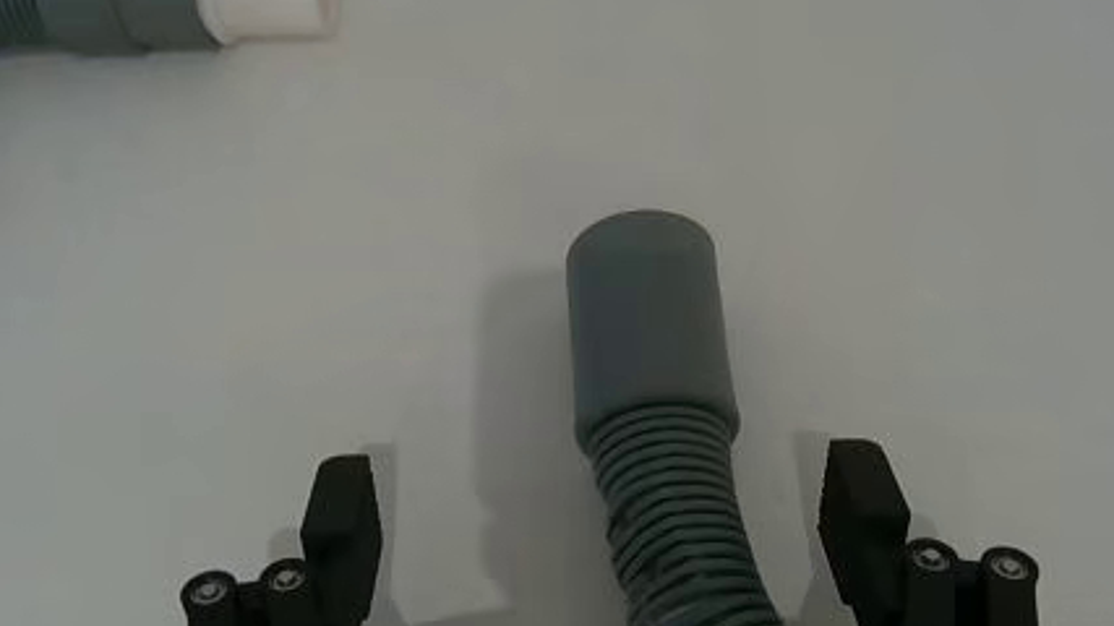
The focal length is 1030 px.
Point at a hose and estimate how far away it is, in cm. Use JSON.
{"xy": [682, 551], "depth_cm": 15.8}
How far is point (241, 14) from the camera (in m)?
0.23
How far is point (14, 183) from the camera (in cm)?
22.4
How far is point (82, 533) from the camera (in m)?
0.18
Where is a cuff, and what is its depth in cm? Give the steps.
Location: (650, 319)
Edges: (569, 331), (722, 321)
Apparent size = sqrt((722 - 569)^2 + (331 - 321)^2) = 153 px
Physical size ≈ 2.5 cm
Distance from the camera = focal length * physical size / apparent size = 1030 * 2.5 / 153 = 16.8 cm
